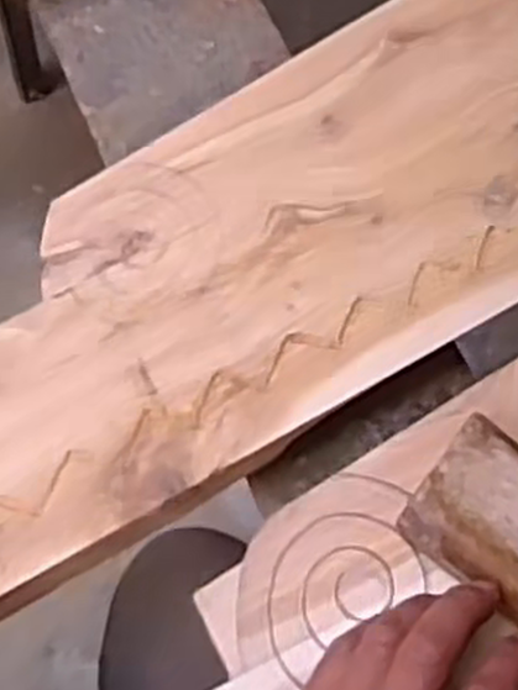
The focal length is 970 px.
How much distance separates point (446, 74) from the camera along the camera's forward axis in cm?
56.8

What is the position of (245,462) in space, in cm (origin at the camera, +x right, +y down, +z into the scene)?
(-0.6, 6.0, 52.4)

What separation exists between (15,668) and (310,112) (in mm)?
773

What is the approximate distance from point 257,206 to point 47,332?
134mm

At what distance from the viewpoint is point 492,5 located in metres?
0.581

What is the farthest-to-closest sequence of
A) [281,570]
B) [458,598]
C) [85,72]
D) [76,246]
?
1. [85,72]
2. [76,246]
3. [281,570]
4. [458,598]

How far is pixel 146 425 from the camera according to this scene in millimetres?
527

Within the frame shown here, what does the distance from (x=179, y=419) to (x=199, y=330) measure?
4.9cm

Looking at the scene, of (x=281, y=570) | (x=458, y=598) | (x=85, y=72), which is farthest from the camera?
(x=85, y=72)

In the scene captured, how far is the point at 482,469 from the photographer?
0.457 metres

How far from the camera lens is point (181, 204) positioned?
56.2 centimetres

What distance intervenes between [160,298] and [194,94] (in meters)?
0.181

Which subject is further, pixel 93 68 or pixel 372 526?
pixel 93 68

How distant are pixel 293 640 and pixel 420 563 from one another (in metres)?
0.070

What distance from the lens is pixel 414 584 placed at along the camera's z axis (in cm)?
48.5

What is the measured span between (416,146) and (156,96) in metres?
0.199

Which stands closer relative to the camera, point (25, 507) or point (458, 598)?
point (458, 598)

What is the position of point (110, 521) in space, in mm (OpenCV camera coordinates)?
(-73, 87, 515)

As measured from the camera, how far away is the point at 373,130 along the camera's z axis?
22.10 inches

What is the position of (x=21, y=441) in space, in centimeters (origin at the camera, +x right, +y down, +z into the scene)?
(-12.2, 4.8, 53.2)

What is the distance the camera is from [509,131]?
1.828ft

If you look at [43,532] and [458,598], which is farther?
[43,532]

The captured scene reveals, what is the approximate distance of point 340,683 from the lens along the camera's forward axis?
16.31 inches
